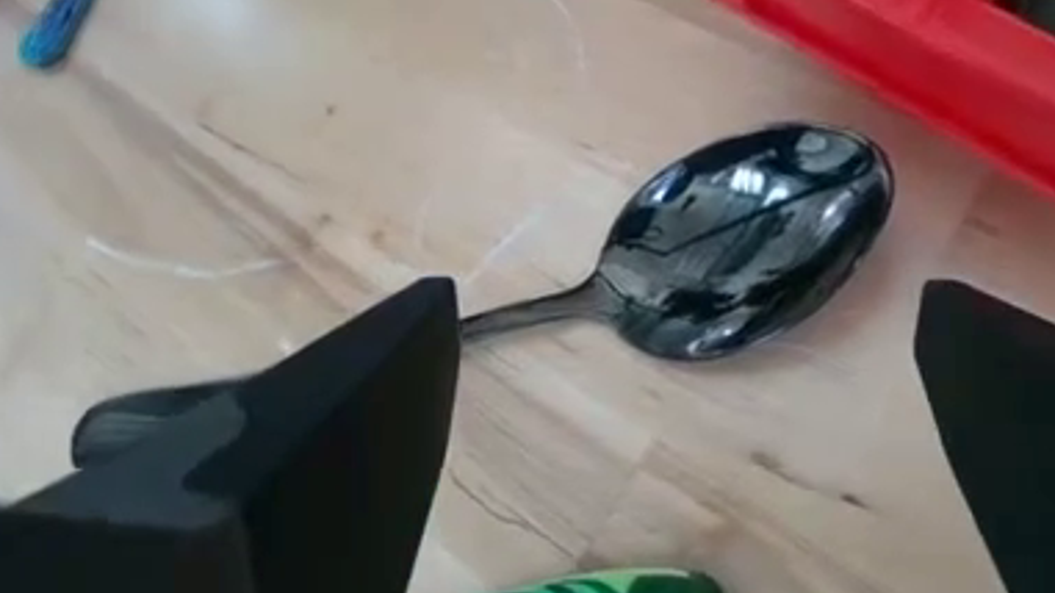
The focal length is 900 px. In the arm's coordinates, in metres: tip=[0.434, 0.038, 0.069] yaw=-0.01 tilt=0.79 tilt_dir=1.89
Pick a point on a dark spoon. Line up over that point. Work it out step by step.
Dark spoon: pixel (729, 242)
Spot straight below the gripper: (790, 402)
Offset right in the image ≈ -0.008 m
Offset up in the image ≈ 0.031 m
Image right, in the arm's axes = (cos(yaw), sin(yaw)) = (cos(-0.01), sin(-0.01)) = (1.000, -0.010)
Image up, in the arm's axes = (-sin(yaw), cos(yaw)) = (0.010, 1.000)
Move = offset right × image right + offset up × image up = -0.008 × (1.000, -0.010) + 0.031 × (0.010, 1.000) = (-0.008, 0.031) m
New position = tip + move = (0.434, 0.038) + (-0.008, 0.031) = (0.426, 0.069) m
Distance to move = √((-0.008)² + 0.031²) = 0.032 m
Lined up already (within 0.02 m)? 0.032 ≥ 0.02, so no
